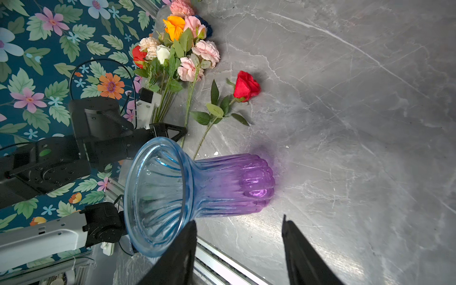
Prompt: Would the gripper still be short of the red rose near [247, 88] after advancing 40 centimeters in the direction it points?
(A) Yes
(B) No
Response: B

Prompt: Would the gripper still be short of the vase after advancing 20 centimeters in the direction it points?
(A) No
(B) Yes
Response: A

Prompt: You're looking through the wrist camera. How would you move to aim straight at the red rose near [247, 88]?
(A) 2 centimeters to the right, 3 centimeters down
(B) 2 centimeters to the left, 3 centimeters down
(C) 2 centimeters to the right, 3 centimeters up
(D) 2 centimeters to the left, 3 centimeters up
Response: C

